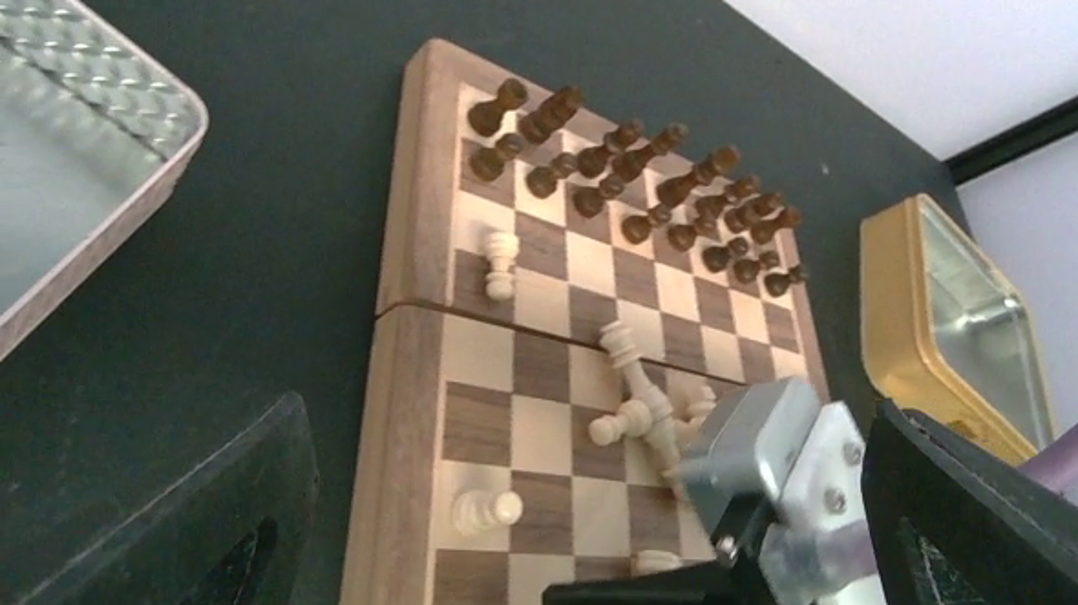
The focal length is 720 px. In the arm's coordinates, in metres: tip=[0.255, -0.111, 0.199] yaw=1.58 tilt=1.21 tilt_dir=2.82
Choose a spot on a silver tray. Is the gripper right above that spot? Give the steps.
Silver tray: at (103, 128)
Going straight down, the gripper lands at: (181, 594)
Gap right in the image ~ -0.075 m
Gap up in the image ~ 0.141 m
Image right, in the arm's axes = (cos(yaw), sin(yaw)) = (cos(1.58), sin(1.58)) = (-0.009, 1.000)
Image up, in the arm's axes = (-sin(yaw), cos(yaw)) = (-1.000, -0.009)
Move = gap right * image right + gap up * image up = -0.075 * (-0.009, 1.000) + 0.141 * (-1.000, -0.009) = (-0.140, -0.076) m
New position = tip + move = (0.255, -0.111) + (-0.140, -0.076) = (0.115, -0.187) m
Length of the move = sqrt((-0.140)**2 + (-0.076)**2) = 0.159 m
Lined up (within 0.02 m)? 0.159 >= 0.02, so no
